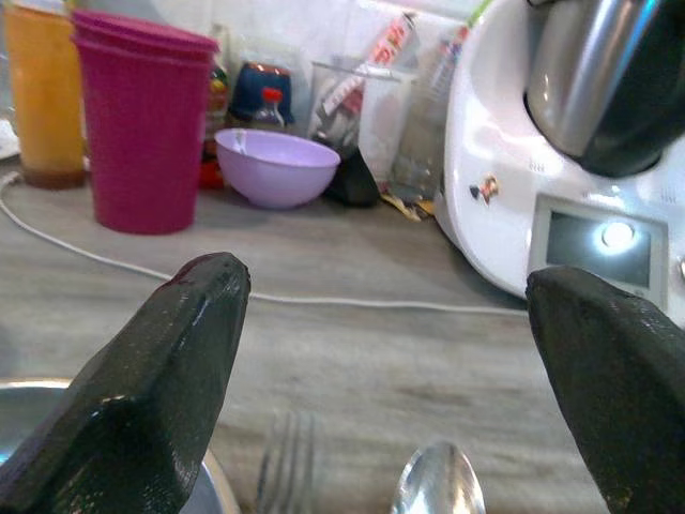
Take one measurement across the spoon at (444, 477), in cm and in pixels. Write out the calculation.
Real size ~ 3.5 cm
Endpoints: (399, 477), (476, 477)
Size in pixels = 476 - 399 = 77 px
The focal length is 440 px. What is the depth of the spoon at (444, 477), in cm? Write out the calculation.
Depth = focal length * real size / size in pixels = 440 * 3.5 / 77 = 20.0 cm
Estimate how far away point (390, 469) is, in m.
0.20
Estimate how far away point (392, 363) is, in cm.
28.0
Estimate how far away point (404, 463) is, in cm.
20.9
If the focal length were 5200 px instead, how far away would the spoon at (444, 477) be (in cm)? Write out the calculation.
Depth = focal length * real size / size in pixels = 5200 * 3.5 / 77 = 236.4 cm
